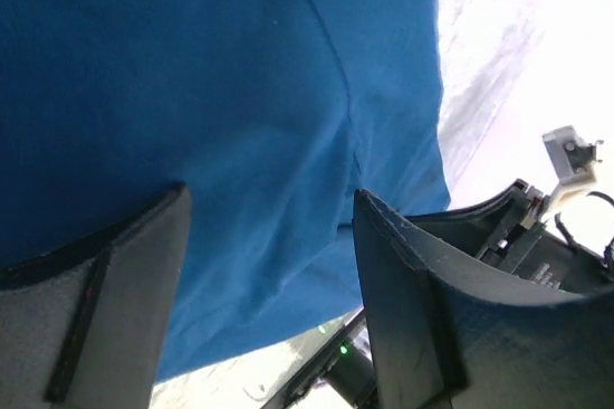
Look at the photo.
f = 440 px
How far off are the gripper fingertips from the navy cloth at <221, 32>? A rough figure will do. Approx. 0.06 meters
